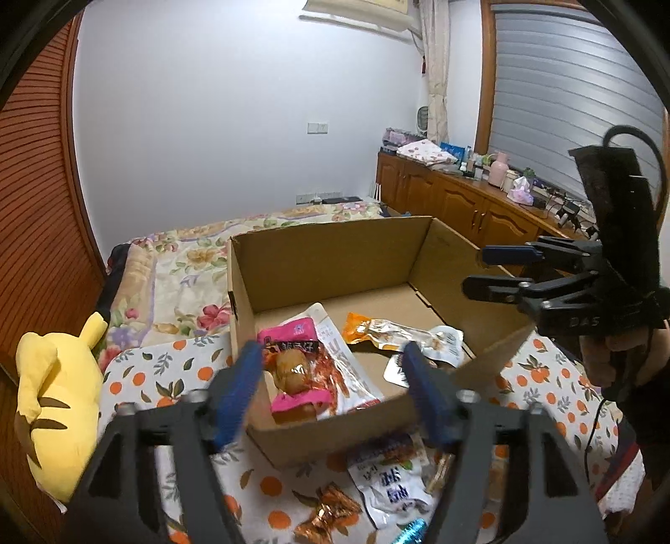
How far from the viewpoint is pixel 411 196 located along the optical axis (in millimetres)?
1876

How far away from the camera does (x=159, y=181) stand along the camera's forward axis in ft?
4.85

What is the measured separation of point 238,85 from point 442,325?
191.6 centimetres

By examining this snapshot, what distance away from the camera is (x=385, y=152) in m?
2.00

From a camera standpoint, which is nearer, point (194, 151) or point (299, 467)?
point (299, 467)

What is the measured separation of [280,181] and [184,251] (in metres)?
1.17

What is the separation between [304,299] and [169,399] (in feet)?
0.77

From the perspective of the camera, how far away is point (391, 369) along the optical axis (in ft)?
0.96

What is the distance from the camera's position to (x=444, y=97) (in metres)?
1.56

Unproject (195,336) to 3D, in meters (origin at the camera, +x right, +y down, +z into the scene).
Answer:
(-0.385, 0.162, 0.631)

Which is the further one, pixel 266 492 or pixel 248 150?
pixel 248 150

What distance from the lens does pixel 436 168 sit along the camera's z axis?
5.196 feet

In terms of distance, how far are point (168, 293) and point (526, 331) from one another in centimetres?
93.6

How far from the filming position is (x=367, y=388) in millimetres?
260

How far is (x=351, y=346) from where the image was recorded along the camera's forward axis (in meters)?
0.32

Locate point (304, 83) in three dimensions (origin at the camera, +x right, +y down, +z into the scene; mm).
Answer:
(-216, -1458, 1512)
